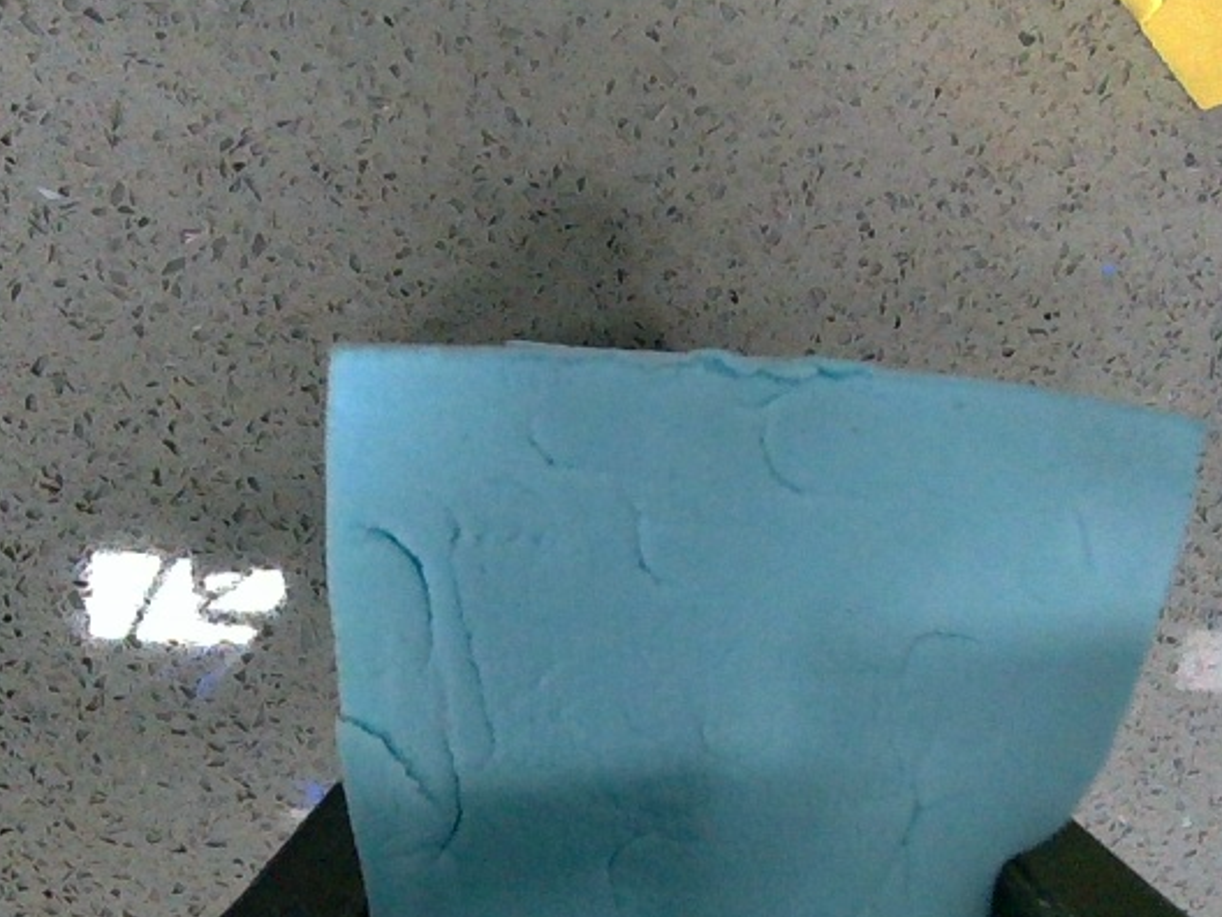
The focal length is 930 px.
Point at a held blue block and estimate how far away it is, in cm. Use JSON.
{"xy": [762, 665], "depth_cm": 6.6}
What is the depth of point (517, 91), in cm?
17.0
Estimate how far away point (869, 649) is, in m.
0.067
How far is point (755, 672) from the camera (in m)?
0.066
